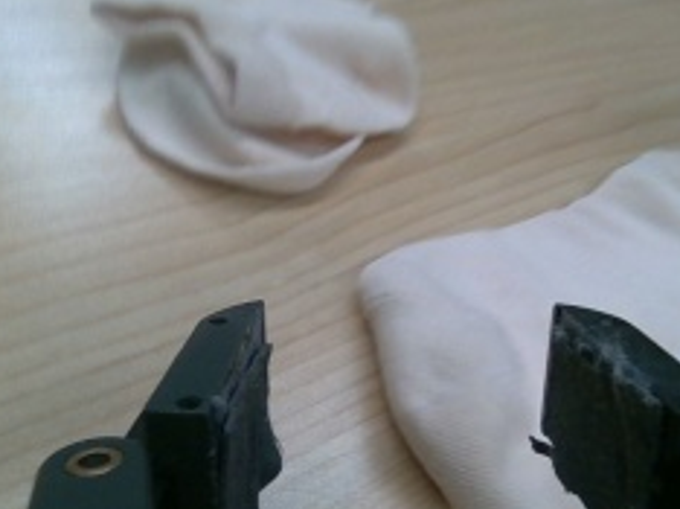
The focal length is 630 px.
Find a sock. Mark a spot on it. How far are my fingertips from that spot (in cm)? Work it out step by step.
Where the fingertips would meet: at (399, 385), depth ≈ 11.4 cm
Sock: at (265, 77), depth ≈ 16.5 cm
Ahead = object depth − fingertip depth = 16.5 − 11.4 = 5.1 cm
Right of the fingertips ≈ -3.1 cm
Down from the fingertips ≈ -7.7 cm
Straight-line distance = √(ahead² + right² + down²) = √(5.1² + (-3.1)² + (-7.7)²) = 9.7 cm
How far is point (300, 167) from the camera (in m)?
0.17
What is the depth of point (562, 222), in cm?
19.4
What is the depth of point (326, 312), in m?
0.15
